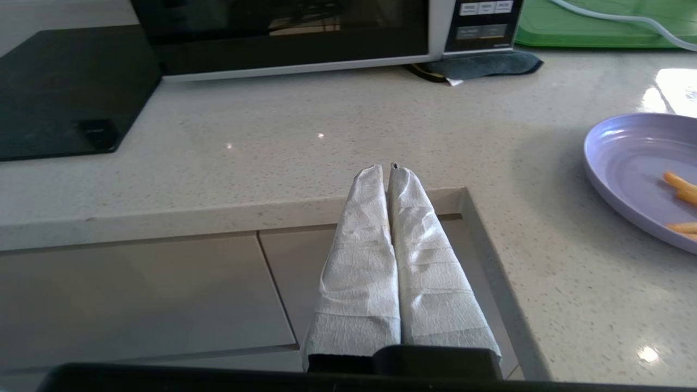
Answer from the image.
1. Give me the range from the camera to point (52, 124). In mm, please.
Approximately 471 mm.
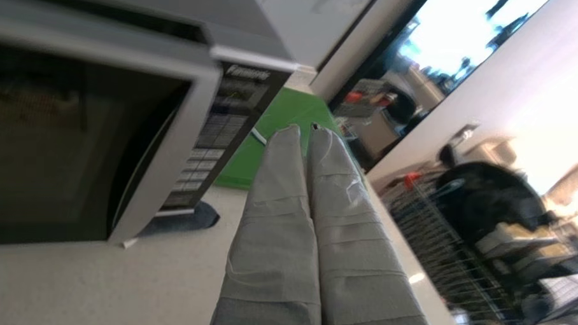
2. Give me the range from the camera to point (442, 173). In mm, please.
Approximately 1357 mm.
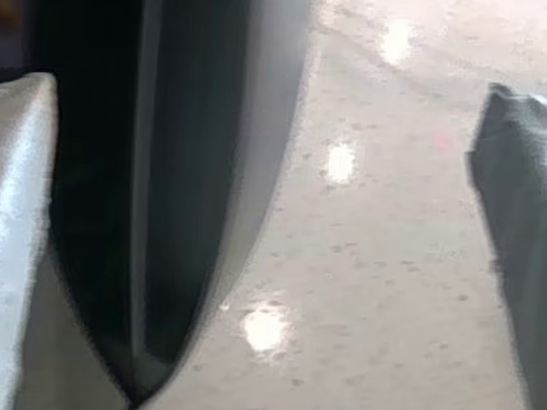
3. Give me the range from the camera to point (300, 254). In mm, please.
Approximately 381 mm.
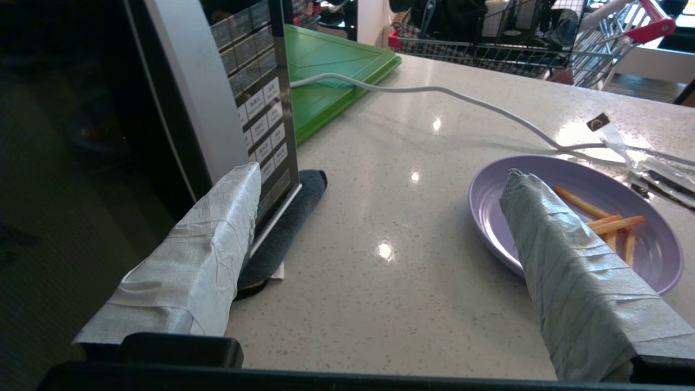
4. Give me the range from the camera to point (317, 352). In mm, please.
Approximately 272 mm.
